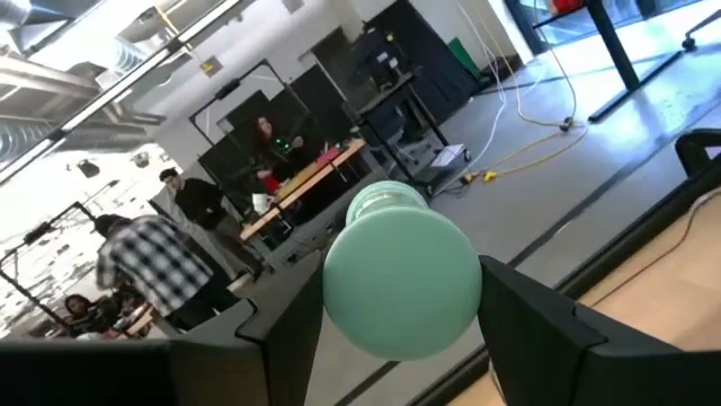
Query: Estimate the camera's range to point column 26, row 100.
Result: Roughly 130 in
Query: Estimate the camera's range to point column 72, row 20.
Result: Roughly 124 in
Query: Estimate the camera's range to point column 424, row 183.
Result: Roughly 132 in
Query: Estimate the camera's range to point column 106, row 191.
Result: Roughly 141 in
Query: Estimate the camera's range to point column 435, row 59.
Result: Roughly 163 in
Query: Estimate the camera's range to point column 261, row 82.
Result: Roughly 141 in
